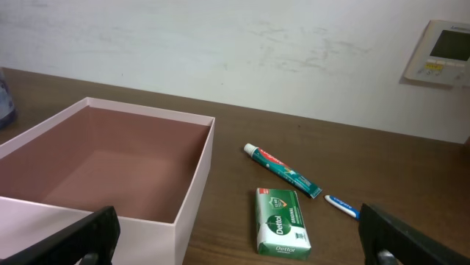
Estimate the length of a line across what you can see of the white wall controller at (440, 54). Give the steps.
Actual size ≈ 12.8 cm
Edge pixels: (436, 82), (445, 21)
Size in the image = √((445 − 436)² + (82 − 21)²) = 62 px
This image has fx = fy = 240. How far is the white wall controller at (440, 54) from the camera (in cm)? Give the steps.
Depth = focal length × actual size / size in the image = 240 × 12.8 / 62 = 49.5 cm
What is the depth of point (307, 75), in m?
0.574
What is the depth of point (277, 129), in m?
0.545
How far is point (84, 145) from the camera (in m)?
0.356
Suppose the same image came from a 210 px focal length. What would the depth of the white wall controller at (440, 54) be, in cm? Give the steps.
Depth = focal length × actual size / size in the image = 210 × 12.8 / 62 = 43.4 cm
